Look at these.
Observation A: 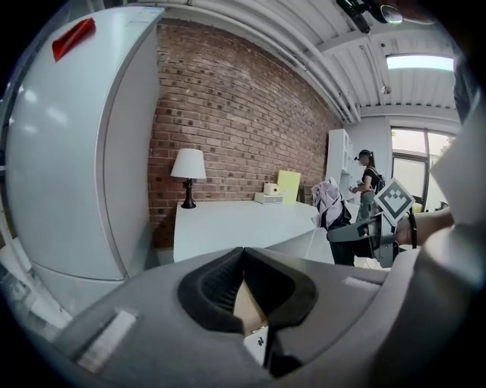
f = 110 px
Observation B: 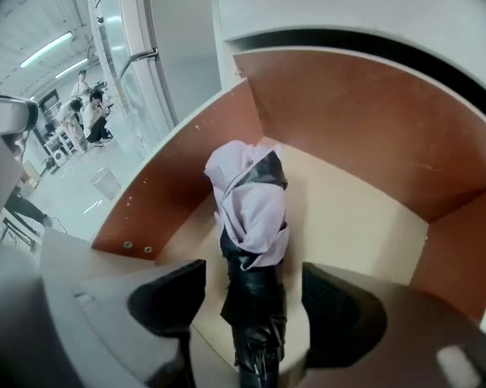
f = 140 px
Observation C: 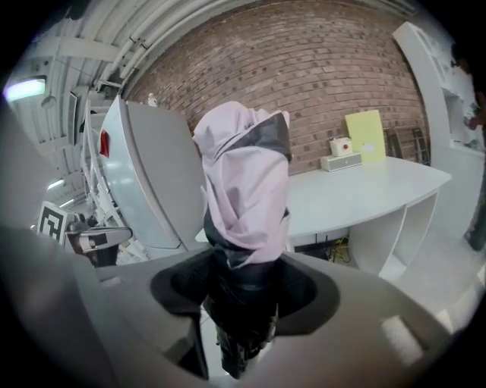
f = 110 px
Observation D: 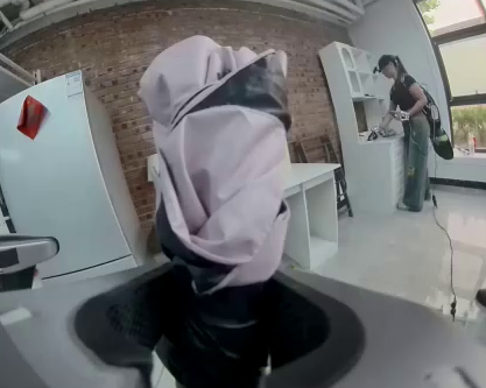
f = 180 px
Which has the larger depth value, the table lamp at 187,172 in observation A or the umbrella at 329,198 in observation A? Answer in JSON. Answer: {"result": "table lamp"}
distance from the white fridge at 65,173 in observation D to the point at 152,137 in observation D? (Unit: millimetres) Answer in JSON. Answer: {"result_mm": 729}
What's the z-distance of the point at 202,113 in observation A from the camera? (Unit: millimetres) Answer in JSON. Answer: {"result_mm": 706}
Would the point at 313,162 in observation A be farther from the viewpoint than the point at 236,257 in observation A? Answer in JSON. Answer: {"result": true}
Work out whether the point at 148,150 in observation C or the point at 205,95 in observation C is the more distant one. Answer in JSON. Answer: {"result": "point at 205,95 in observation C"}
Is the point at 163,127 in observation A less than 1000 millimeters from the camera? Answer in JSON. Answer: {"result": true}
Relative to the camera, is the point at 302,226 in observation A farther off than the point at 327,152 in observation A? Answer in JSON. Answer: {"result": false}
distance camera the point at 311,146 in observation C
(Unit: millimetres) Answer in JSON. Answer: {"result_mm": 683}
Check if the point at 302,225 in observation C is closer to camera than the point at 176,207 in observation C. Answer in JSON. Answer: {"result": true}
